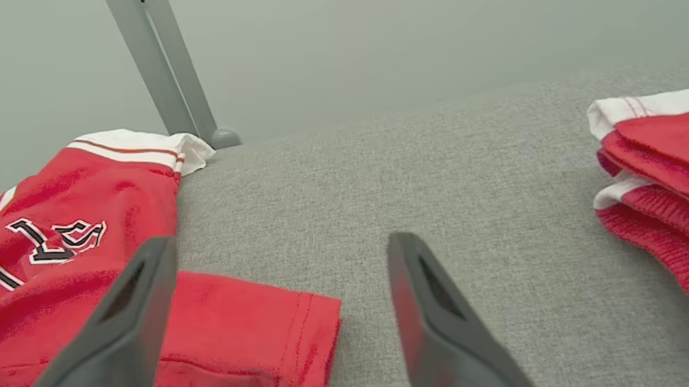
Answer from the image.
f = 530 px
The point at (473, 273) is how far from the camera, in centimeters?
25.1 centimeters.
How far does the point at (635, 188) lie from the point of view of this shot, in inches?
9.2 inches.
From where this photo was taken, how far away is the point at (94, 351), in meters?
0.072 meters.
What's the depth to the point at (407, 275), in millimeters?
100 millimeters.
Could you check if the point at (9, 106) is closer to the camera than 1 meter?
Yes.
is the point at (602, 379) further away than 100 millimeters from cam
Yes.
